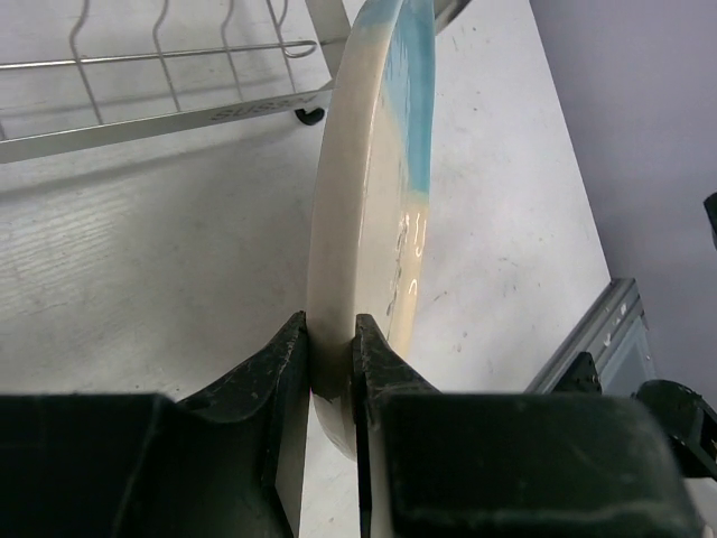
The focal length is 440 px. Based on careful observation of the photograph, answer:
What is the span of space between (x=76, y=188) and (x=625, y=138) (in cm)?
64.6

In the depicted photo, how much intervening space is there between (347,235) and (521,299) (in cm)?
42.8

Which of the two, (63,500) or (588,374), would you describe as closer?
(63,500)

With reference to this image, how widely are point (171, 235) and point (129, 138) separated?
0.248 ft

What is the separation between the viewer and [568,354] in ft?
1.781

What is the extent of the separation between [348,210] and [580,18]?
2.051 feet

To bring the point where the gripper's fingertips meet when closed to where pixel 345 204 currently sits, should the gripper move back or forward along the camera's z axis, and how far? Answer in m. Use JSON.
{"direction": "back", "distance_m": 0.037}

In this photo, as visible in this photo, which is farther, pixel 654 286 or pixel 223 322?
pixel 654 286

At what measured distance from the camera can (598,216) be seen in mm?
660

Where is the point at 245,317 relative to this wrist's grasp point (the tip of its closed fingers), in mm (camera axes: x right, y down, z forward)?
(-64, 13, 142)

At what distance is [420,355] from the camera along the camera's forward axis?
1.279 feet

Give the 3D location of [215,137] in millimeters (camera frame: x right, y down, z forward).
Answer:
(-88, -89, 287)

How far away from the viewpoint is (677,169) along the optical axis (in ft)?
1.869

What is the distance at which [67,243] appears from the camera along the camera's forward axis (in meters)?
0.232

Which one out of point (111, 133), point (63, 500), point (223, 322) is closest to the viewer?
point (63, 500)

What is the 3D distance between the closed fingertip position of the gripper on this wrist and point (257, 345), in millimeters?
160

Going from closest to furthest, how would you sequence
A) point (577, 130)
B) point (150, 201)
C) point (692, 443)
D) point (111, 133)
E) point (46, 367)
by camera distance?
point (111, 133)
point (46, 367)
point (150, 201)
point (692, 443)
point (577, 130)

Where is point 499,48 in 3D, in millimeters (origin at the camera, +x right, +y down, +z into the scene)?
(171, -257, 500)

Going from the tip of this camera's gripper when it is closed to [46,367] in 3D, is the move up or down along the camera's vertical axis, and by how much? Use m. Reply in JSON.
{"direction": "down", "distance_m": 0.031}

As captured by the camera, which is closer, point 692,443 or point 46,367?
point 46,367

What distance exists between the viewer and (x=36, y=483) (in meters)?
0.031

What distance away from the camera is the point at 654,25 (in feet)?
1.705

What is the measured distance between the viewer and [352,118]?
0.115 metres

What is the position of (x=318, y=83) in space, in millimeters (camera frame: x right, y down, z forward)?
(-24, -147, 341)

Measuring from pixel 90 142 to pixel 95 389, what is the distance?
13.1cm

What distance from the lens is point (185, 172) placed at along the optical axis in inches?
10.76

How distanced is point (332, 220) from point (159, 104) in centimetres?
21.0
